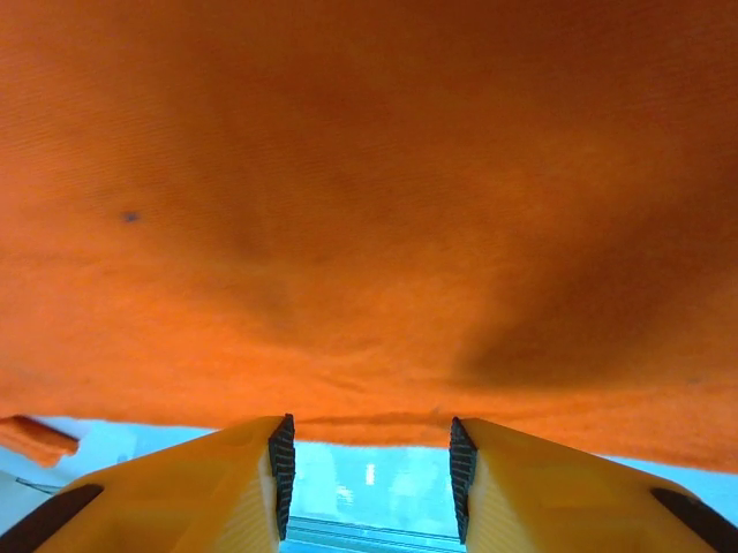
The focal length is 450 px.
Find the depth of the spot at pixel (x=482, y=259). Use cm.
Roughly 6.7 cm.
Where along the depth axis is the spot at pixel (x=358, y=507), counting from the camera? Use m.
Looks like 0.225 m.
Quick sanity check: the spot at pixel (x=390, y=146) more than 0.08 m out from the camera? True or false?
false
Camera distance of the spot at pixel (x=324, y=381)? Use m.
Estimated at 0.114 m.
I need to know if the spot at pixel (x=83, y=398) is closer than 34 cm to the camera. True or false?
true
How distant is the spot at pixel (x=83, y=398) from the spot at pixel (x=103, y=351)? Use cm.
I get 6.1 cm.
